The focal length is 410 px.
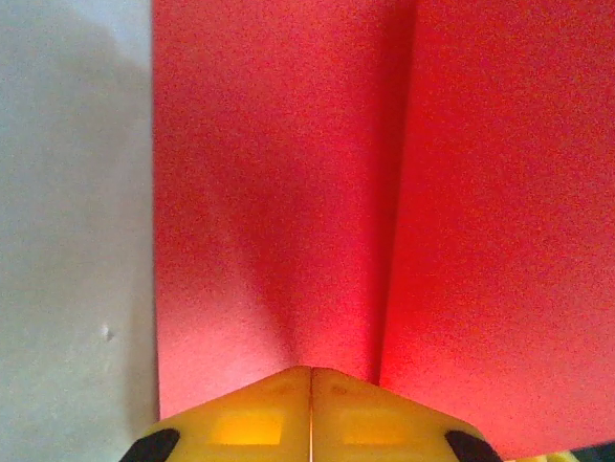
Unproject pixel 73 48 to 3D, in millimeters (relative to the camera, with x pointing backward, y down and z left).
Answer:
(-46, -20, 26)

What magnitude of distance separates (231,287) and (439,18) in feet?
0.207

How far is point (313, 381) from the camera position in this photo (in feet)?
0.268

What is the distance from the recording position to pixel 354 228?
0.091 meters

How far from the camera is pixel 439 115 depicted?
0.086 m

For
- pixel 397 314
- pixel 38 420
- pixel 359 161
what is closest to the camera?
pixel 38 420

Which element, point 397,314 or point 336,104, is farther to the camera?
point 397,314

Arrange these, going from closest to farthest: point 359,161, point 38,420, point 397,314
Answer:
point 38,420 < point 359,161 < point 397,314

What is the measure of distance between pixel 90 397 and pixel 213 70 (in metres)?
0.055

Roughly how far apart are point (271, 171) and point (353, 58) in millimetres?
25

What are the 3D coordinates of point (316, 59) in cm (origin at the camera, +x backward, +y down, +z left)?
(-6.8, -2.8, -0.2)

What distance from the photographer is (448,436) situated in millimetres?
62

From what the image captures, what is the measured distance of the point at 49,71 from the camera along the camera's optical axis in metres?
0.045

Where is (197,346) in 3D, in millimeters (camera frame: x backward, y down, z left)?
(-75, 21, 20)

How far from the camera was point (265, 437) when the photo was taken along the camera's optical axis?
7.3cm

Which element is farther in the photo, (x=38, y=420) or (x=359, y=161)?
(x=359, y=161)

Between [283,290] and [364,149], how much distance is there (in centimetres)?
3.3

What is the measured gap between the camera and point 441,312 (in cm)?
10.4

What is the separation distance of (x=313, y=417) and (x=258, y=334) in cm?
2.1

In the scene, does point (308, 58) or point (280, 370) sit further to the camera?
point (280, 370)

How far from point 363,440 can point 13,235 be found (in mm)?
63

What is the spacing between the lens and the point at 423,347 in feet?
0.361

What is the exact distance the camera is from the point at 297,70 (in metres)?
0.066
